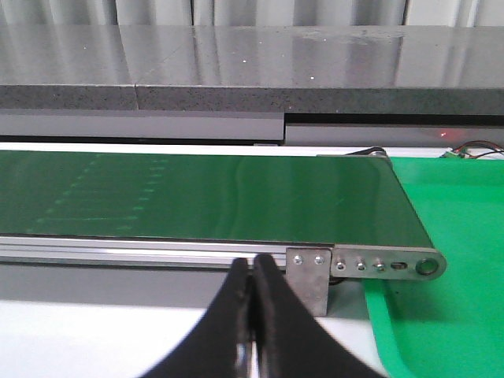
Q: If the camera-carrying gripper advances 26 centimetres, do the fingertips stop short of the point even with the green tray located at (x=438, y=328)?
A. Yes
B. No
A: B.
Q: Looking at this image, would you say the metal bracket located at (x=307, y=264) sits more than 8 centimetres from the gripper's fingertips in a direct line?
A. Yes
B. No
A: A.
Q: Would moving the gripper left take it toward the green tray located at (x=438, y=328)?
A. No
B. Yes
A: A.
